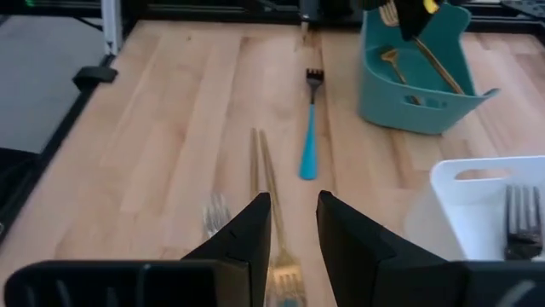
Depth reading at the point at [117, 134] (mm)? Digits only.
347

Say how far the point at [117, 134] is from the point at [260, 93]. (in mm) Digits only.
194

Range to the point at [531, 245] (mm)? Digits only.
241

What's the camera depth reading for the point at [533, 102] (mm)? Digits only.
392

Is the distance from the camera to the point at [324, 64] greater than the distance to the point at [109, 170]?
yep

